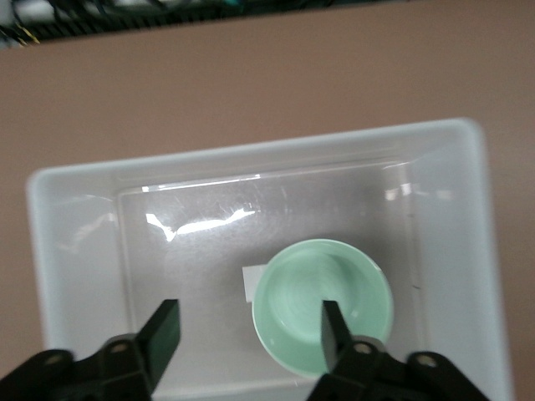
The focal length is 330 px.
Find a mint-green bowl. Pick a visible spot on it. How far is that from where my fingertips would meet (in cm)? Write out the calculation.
Where the fingertips would meet: at (249, 326), depth ≈ 16.4 cm
Mint-green bowl: at (314, 271), depth ≈ 32.6 cm
Forward = object depth − fingertip depth = 32.6 − 16.4 = 16.2 cm
Right of the fingertips ≈ 5.5 cm
Down from the fingertips ≈ 0.5 cm
Total distance = √(forward² + right² + down²) = √(16.2² + 5.5² + 0.5²) = 17.1 cm
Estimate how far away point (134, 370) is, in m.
0.094
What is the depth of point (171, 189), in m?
0.328
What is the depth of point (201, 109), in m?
0.329
